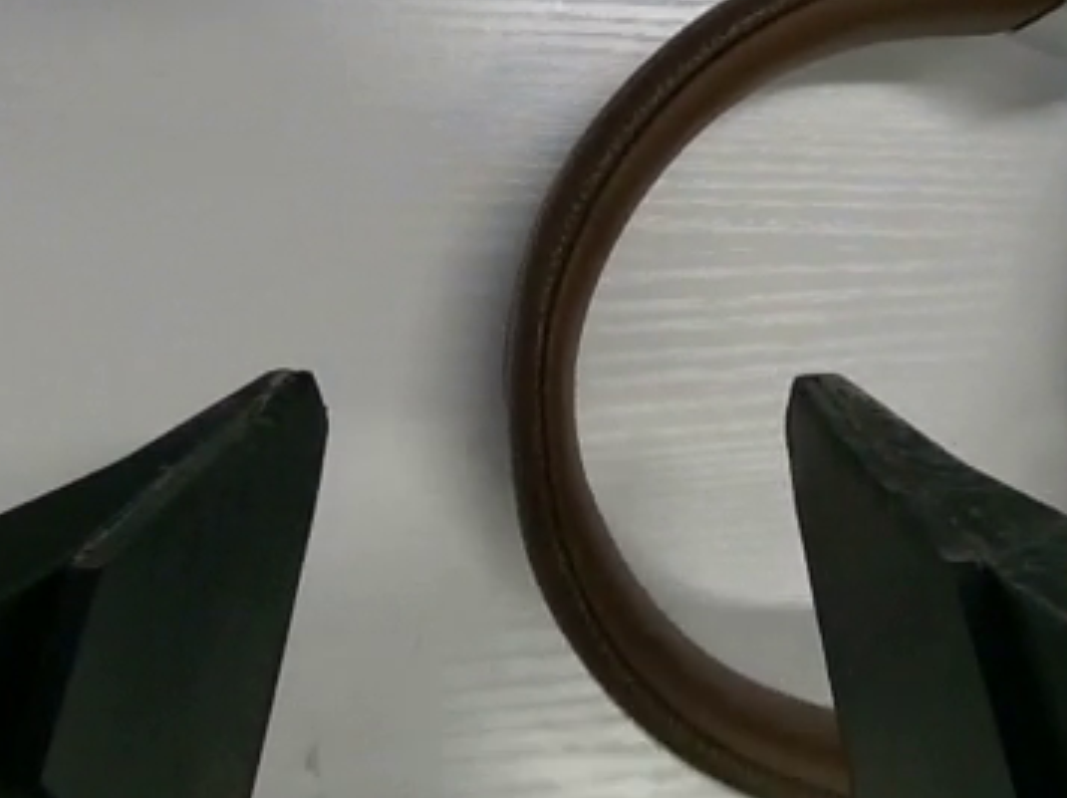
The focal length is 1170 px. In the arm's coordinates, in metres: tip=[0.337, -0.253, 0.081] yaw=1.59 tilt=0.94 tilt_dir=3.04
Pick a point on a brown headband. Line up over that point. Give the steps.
Brown headband: at (760, 742)
Where the gripper would land: (512, 376)
Gap right in the picture: about 0.043 m
Gap up in the picture: about -0.064 m
Picture right, in the arm's axes = (cos(yaw), sin(yaw)) = (cos(1.59), sin(1.59)) = (-0.019, 1.000)
Picture up, in the arm's axes = (-sin(yaw), cos(yaw)) = (-1.000, -0.019)
Move = gap right * picture right + gap up * picture up = 0.043 * (-0.019, 1.000) + (-0.064) * (-1.000, -0.019) = (0.063, 0.044) m
Target = tip + move = (0.337, -0.253) + (0.063, 0.044) = (0.400, -0.209) m
Distance to move = sqrt(0.063^2 + 0.044^2) = 0.077 m
Lined up before the move (within 0.02 m)? 0.077 >= 0.02, so no
